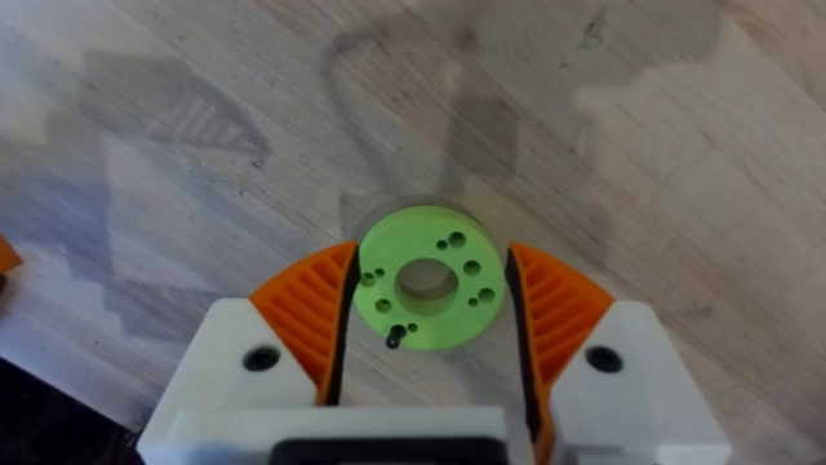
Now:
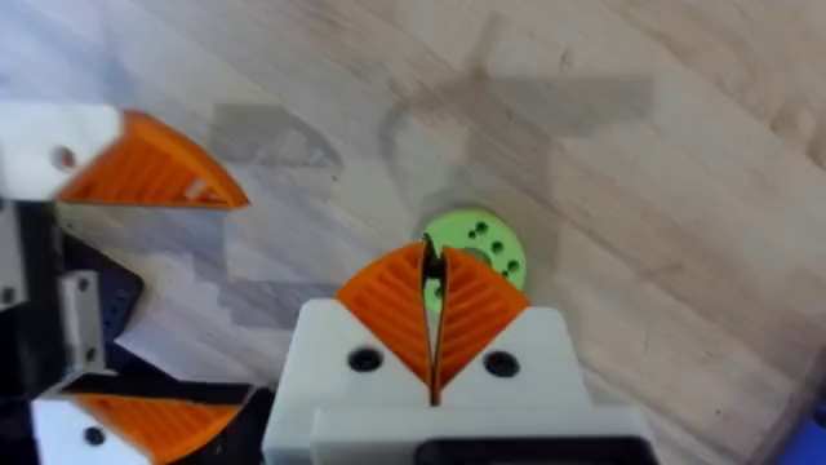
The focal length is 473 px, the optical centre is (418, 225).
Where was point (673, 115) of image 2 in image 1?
[732, 121]
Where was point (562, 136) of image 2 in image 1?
[573, 136]
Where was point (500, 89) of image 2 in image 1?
[494, 62]
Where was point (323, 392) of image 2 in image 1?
on the gripper
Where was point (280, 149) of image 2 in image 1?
[180, 118]
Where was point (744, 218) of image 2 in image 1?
[798, 265]
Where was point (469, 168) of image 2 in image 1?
[441, 168]
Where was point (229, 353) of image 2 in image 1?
[124, 367]
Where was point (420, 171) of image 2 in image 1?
[373, 166]
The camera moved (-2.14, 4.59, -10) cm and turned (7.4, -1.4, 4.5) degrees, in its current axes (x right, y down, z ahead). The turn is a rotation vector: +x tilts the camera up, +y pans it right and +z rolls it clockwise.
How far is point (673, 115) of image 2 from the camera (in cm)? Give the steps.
Same point in image 1: (732, 121)
Lens distortion: small
Without the rotation = (732, 121) rotated by (-7.4, 1.4, -4.5) degrees = (735, 158)
Shift in x = 735 - 673 = 62 px
Pixels from centre = 735 - 418 = 317 px
Depth = (focal length · move right - pixels from centre · move ahead) / shift = (473 · (-2.14) - 317 · (-10)) / 62 = (-1012.22 - (-3170)) / 62 = 2157.78 / 62 = 34.8 cm
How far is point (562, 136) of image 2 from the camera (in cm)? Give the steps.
Same point in image 1: (573, 136)
Lens distortion: small
Without the rotation = (573, 136) rotated by (-7.4, 1.4, -4.5) degrees = (578, 185)
Shift in y = 185 - 136 = 49 px
Pixels from centre = 185 - 225 = -40 px
Depth = (focal length · move down - pixels from centre · move ahead) / shift = (473 · 4.59 - (-40) · (-10)) / 49 = (2171.07 - 400) / 49 = 1771.07 / 49 = 36.1 cm
